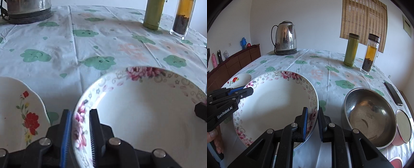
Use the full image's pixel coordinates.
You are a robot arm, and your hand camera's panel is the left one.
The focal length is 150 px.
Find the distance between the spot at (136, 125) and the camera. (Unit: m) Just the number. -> 0.161
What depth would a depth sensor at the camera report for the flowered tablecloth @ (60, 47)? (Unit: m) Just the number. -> 0.283
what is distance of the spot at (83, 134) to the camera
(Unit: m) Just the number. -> 0.126
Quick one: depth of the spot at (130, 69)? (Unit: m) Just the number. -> 0.184
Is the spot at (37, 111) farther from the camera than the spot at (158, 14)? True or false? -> False.
